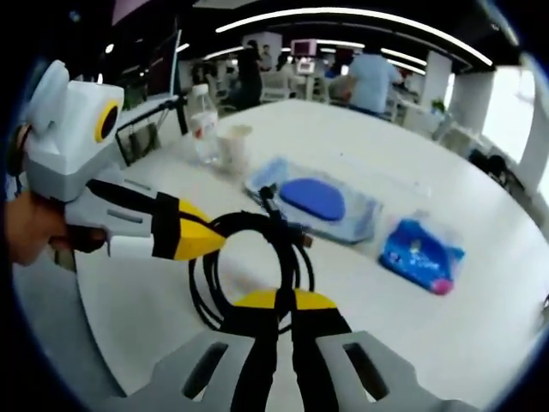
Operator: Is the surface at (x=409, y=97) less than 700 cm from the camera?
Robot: yes
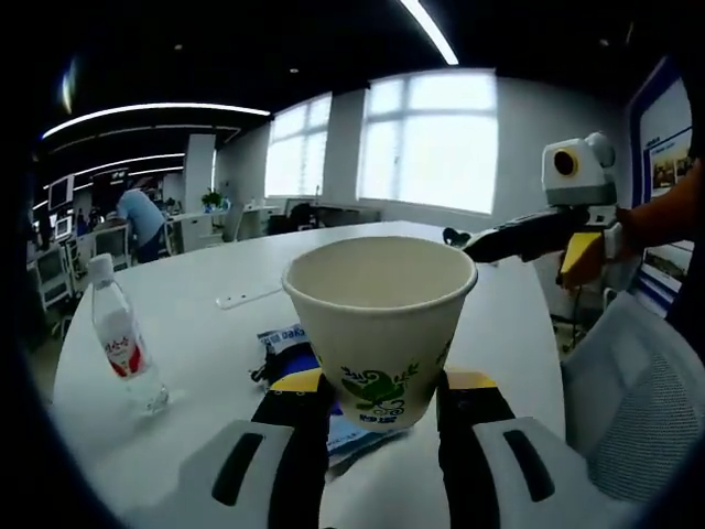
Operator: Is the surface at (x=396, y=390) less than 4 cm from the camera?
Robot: no
